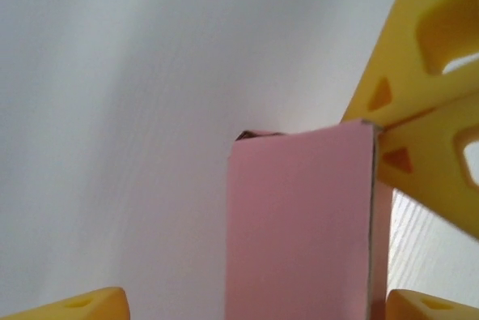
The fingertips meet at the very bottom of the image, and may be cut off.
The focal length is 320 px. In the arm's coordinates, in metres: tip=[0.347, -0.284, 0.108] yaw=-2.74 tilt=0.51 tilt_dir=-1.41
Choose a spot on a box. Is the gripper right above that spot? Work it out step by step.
Box: at (299, 252)
Going straight down, the gripper lands at: (242, 252)
Gap right in the image ≈ 0.007 m
Gap up in the image ≈ 0.018 m
Image right, in the arm's axes = (cos(yaw), sin(yaw)) = (cos(-2.74), sin(-2.74)) = (-0.920, -0.391)
Image up, in the arm's axes = (-sin(yaw), cos(yaw)) = (0.391, -0.920)
Move = gap right × image right + gap up × image up = 0.007 × (-0.920, -0.391) + 0.018 × (0.391, -0.920) = (0.001, -0.019) m
New position = tip + move = (0.347, -0.284) + (0.001, -0.019) = (0.348, -0.303) m
Distance to move = √(0.001² + (-0.019)²) = 0.019 m
Lined up (within 0.02 m)? 0.019 < 0.02, so yes
